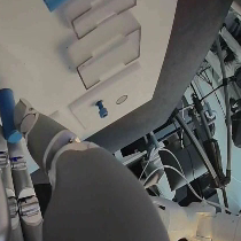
### Checking: how far is pixel (26,16) from my camera right now? Roughly is fine. Use a full sentence.
Relative to the camera, pixel (26,16) sits at a depth of 92 mm.

### Estimate, in the real 3D scene, the distance from the small blue peg near (6,115) to pixel (117,58). Roughly is fine. Use a full sentence.
Measured in 3D, the distance from the small blue peg near (6,115) to pixel (117,58) is 118 mm.

### Pixel (85,79) or the small blue peg near (6,115): which one is nearer the camera? Use a full sentence.
Out of pixel (85,79) and the small blue peg near (6,115), closest to the camera is the small blue peg near (6,115).

### Do you think pixel (142,31) or pixel (102,38) is closer to the camera? Use a full sentence.
Of pixel (142,31) and pixel (102,38), the shallower in depth is pixel (102,38).

### Please give distance of pixel (85,79) from pixel (26,16). Roughly is fine. Use a full sentence.
The distance from pixel (85,79) to pixel (26,16) is 77 mm.

### How far does the camera sit from pixel (26,53)? Roughly is fine. Use a full sentence.
Pixel (26,53) is at a depth of 113 mm.

### How far is pixel (139,121) from where the picture was taken? Roughly is fine. Use a full sentence.
The camera depth at pixel (139,121) is 507 mm.

